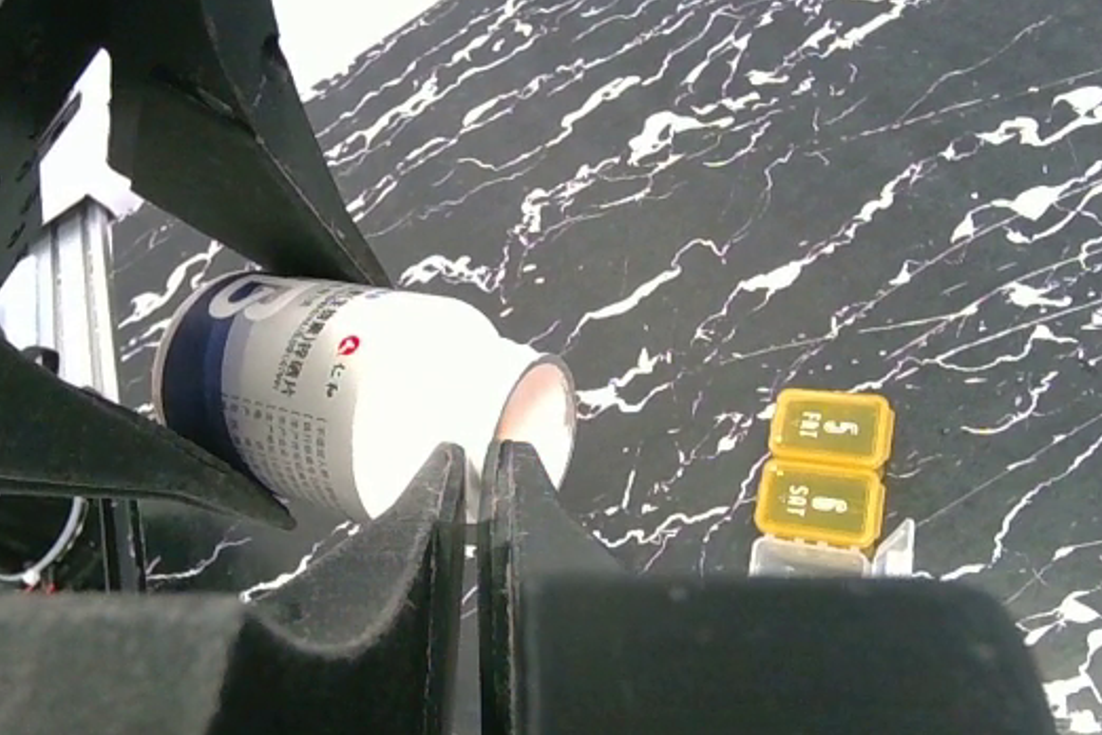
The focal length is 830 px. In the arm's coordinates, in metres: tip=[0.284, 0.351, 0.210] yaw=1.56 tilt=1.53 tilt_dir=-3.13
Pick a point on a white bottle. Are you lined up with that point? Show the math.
White bottle: pixel (324, 387)
Going straight down, the gripper lands at: (480, 456)
Error right in the image: about -0.027 m
Error up in the image: about 0.016 m
Image right, in the arm's axes = (cos(yaw), sin(yaw)) = (cos(1.56), sin(1.56)) = (0.011, 1.000)
Image up, in the arm's axes = (-sin(yaw), cos(yaw)) = (-1.000, 0.011)
Move = error right * image right + error up * image up = -0.027 * (0.011, 1.000) + 0.016 * (-1.000, 0.011) = (-0.016, -0.027) m
Goal = tip + move = (0.284, 0.351) + (-0.016, -0.027) = (0.268, 0.324) m
Length of the move = sqrt((-0.016)^2 + (-0.027)^2) = 0.031 m
Lined up (within 0.02 m)? 0.031 >= 0.02, so no
